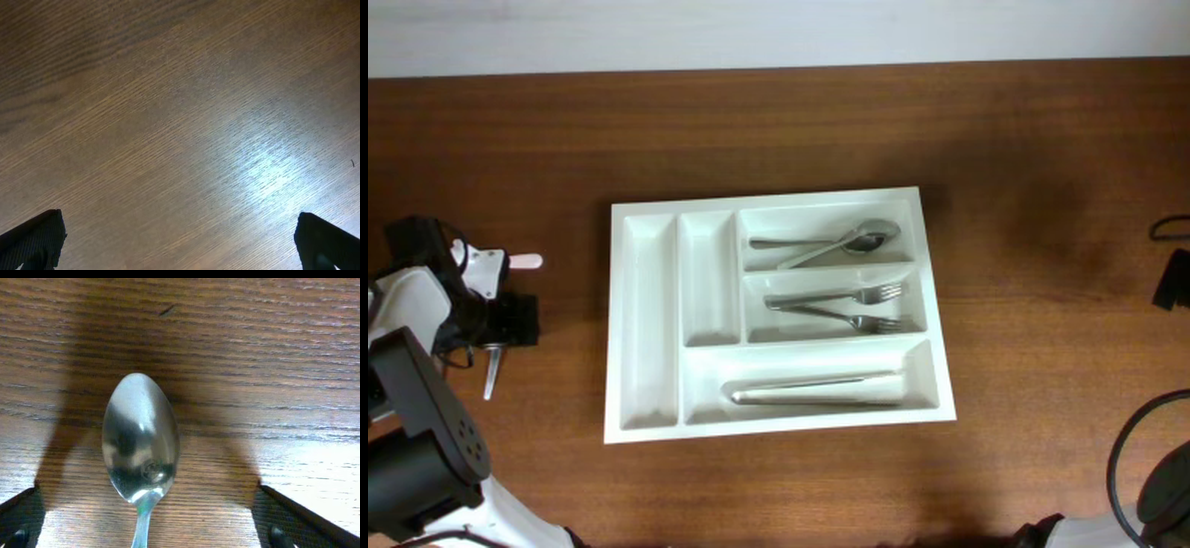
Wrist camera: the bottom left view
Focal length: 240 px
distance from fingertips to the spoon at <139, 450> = 3 centimetres.
